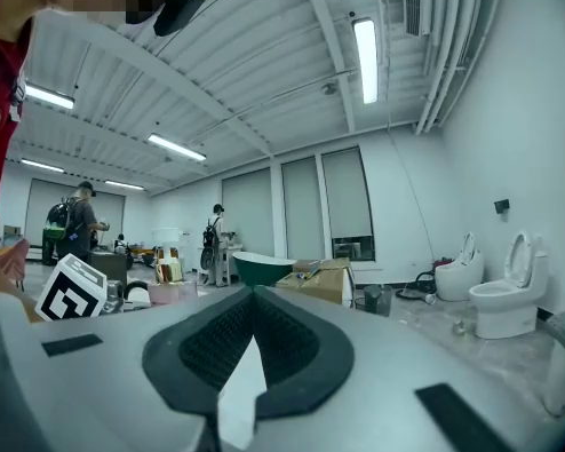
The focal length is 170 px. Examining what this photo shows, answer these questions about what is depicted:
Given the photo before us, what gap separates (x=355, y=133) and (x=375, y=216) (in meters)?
1.571

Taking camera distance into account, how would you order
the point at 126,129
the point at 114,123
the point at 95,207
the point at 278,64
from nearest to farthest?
the point at 278,64
the point at 114,123
the point at 126,129
the point at 95,207

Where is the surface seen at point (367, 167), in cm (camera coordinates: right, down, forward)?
(162.8, -104.9, 304.0)

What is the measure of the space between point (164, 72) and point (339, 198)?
3.451 m

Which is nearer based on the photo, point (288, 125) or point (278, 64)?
point (278, 64)

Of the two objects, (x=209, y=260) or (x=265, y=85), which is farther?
(x=209, y=260)

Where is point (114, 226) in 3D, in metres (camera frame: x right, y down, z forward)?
(-5.134, 0.166, 3.902)

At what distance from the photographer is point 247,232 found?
4135 mm

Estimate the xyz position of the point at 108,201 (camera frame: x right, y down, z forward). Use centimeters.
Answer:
(-538.3, -58.8, 373.8)

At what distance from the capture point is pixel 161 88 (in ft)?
5.072

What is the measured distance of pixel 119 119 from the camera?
180.6 centimetres

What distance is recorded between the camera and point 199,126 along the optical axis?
100.79 inches

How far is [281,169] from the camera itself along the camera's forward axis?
12.677 feet

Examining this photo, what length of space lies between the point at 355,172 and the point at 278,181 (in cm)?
160.8

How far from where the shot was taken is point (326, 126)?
3.006m

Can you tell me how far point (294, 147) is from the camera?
11.100 feet

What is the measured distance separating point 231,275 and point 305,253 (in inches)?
66.43

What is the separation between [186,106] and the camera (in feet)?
6.643

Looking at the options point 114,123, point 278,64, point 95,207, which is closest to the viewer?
point 278,64

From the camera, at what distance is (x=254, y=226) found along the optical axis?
405.7 cm

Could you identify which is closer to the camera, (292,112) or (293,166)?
(292,112)

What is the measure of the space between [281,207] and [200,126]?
2308mm

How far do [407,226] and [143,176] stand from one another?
6.589 m
